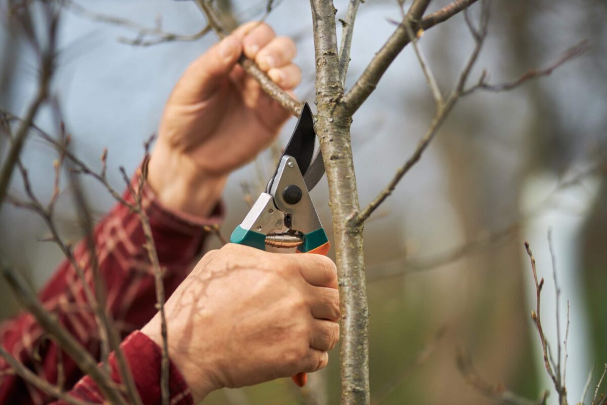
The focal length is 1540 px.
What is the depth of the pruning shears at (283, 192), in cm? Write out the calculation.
Opposite edges: (307, 102), (230, 240)
Actual size across the view ≈ 11.3 cm
Size in pixels = sqrt((307 - 230)^2 + (240 - 102)^2) = 158 px
Depth = focal length * actual size / size in pixels = 1540 * 11.3 / 158 = 110.1 cm
